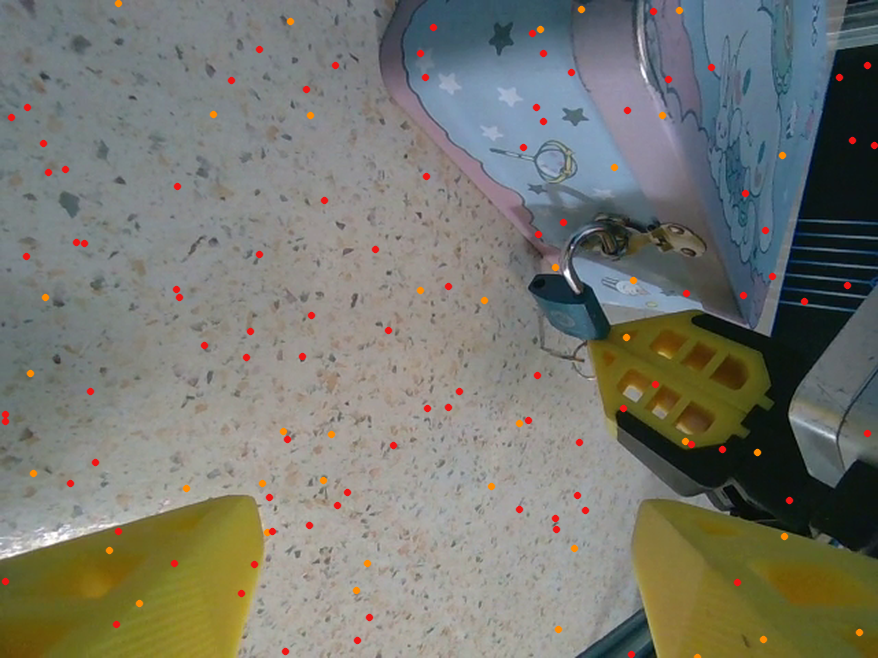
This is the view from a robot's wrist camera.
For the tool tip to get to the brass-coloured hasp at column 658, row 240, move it 2.6 in right, 0.8 in up and 3.7 in forward.
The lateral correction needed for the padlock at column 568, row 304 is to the right.
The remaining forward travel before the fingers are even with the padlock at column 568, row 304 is 4.1 in.
